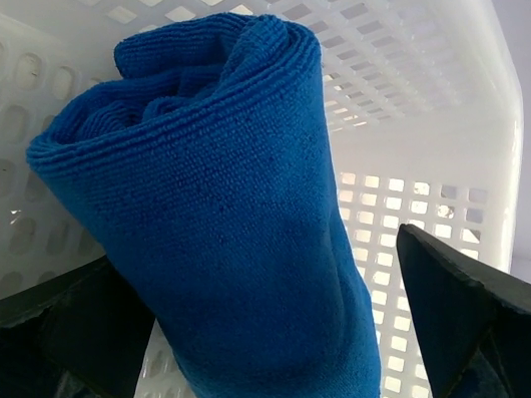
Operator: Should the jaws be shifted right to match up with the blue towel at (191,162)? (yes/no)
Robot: No.
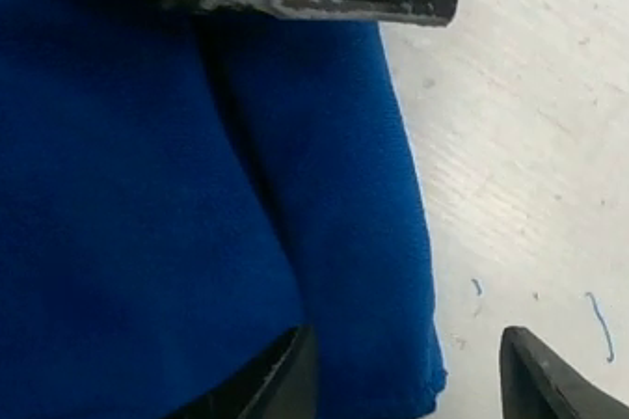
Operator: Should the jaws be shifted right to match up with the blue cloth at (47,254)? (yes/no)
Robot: No.
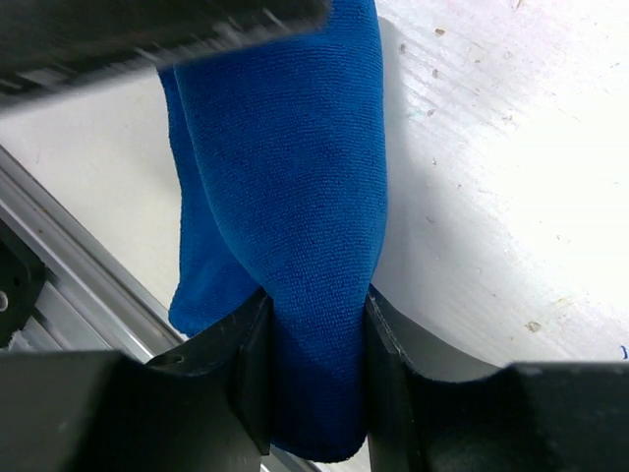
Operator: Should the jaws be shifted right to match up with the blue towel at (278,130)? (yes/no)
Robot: No.
